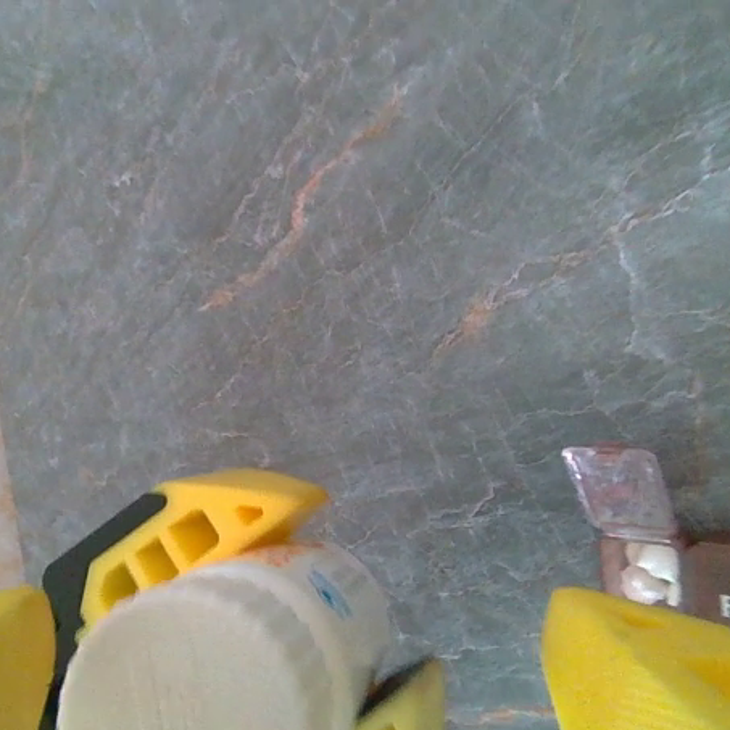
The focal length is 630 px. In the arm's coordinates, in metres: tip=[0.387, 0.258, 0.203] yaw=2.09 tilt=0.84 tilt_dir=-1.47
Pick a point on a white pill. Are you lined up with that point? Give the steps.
White pill: pixel (638, 587)
Where the gripper would land, going straight down: (299, 618)
Error right in the image ≈ -0.001 m
Error up in the image ≈ -0.055 m (measured parallel to the ground, though from here the point appears above the landing spot)
Image right, in the arm's axes = (cos(yaw), sin(yaw)) = (cos(2.09), sin(2.09)) = (-0.496, 0.868)
Image up, in the arm's axes = (-sin(yaw), cos(yaw)) = (-0.868, -0.496)
Move = error right × image right + error up × image up = -0.001 × (-0.496, 0.868) + (-0.055) × (-0.868, -0.496) = (0.048, 0.026) m
Goal = tip + move = (0.387, 0.258) + (0.048, 0.026) = (0.435, 0.284) m
Distance to move = √(0.048² + 0.026²) = 0.055 m
Lined up (within 0.02 m)? 0.055 ≥ 0.02, so no
